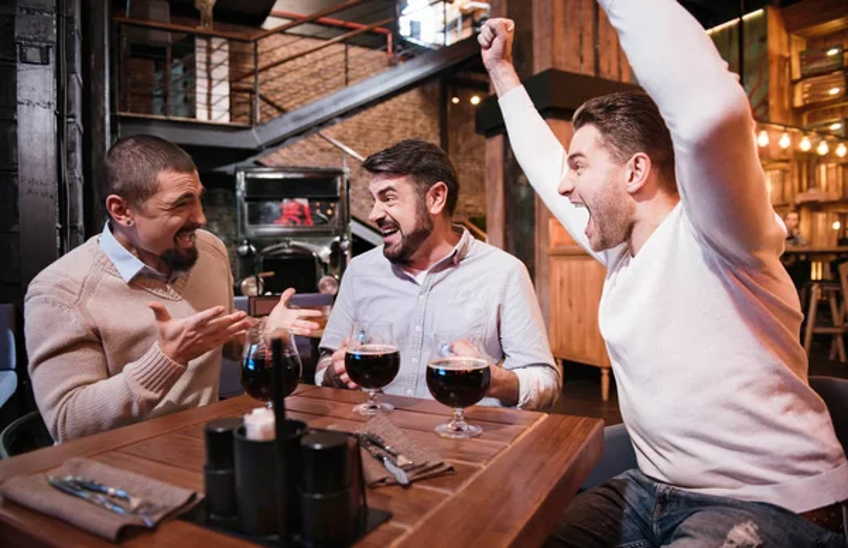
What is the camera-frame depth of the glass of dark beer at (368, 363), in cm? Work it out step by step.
Edge pixels: (370, 323), (370, 415)
True size across the view ≈ 19.5 cm
Size in pixels = 415 - 323 = 92 px
Focal length ≈ 570 px
Depth = focal length · true size / size in pixels = 570 · 19.5 / 92 = 120.8 cm
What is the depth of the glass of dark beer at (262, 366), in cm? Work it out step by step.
Edge pixels: (262, 325), (262, 402)
True size across the view ≈ 15.8 cm
Size in pixels = 402 - 325 = 77 px
Depth = focal length · true size / size in pixels = 570 · 15.8 / 77 = 117.0 cm
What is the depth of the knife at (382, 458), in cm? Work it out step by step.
Edge pixels: (359, 433), (409, 484)
True size across the view ≈ 11.6 cm
Size in pixels = √((409 - 359)² + (484 - 433)²) = 71 px
Depth = focal length · true size / size in pixels = 570 · 11.6 / 71 = 93.1 cm
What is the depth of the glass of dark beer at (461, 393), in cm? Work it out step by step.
Edge pixels: (452, 345), (452, 438)
True size across the view ≈ 18.4 cm
Size in pixels = 438 - 345 = 93 px
Depth = focal length · true size / size in pixels = 570 · 18.4 / 93 = 112.8 cm
